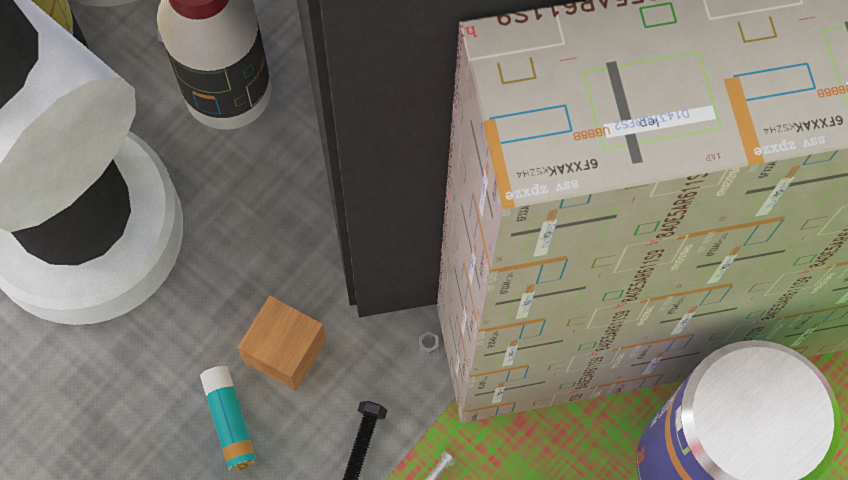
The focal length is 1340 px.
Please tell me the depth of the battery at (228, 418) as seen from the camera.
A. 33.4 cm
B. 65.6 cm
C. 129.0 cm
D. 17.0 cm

B. 65.6 cm

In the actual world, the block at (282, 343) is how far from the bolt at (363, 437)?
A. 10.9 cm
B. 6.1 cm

B. 6.1 cm

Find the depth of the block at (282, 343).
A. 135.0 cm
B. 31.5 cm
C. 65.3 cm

C. 65.3 cm

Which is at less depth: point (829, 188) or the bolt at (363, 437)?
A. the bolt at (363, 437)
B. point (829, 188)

B. point (829, 188)

